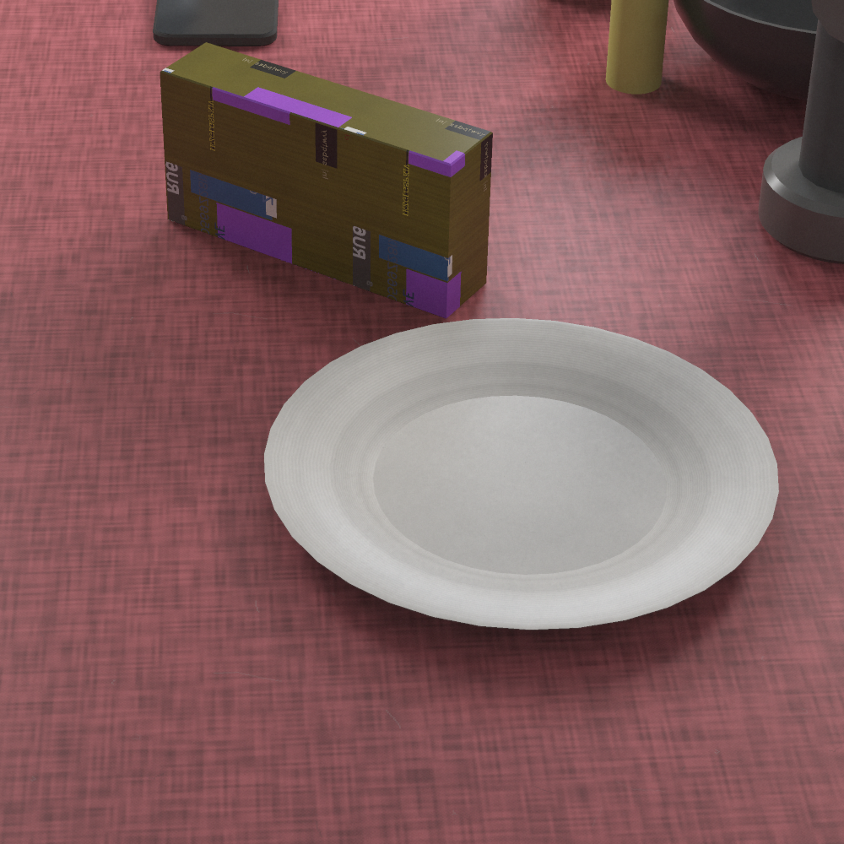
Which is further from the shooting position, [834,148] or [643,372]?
[834,148]

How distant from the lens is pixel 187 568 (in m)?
1.004

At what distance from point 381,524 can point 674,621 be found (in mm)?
140

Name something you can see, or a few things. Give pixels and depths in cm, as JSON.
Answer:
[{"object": "plate", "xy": [521, 473], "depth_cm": 105.9}]

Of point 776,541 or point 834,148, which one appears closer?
point 776,541

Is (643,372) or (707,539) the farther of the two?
(643,372)

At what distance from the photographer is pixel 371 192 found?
3.784 feet

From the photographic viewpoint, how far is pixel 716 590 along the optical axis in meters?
0.999

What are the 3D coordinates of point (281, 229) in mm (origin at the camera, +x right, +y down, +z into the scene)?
(-75, -102, 1201)

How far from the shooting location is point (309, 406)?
3.546 feet

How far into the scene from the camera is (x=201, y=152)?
47.43 inches

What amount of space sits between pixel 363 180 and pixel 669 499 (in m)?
0.240

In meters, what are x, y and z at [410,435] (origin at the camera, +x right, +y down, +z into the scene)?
(-0.005, 0.007, 1.081)

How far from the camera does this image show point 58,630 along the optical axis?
969 mm

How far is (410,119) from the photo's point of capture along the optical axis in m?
1.153

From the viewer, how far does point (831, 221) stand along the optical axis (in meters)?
1.204

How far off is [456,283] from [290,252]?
98mm

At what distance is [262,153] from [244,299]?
0.077m
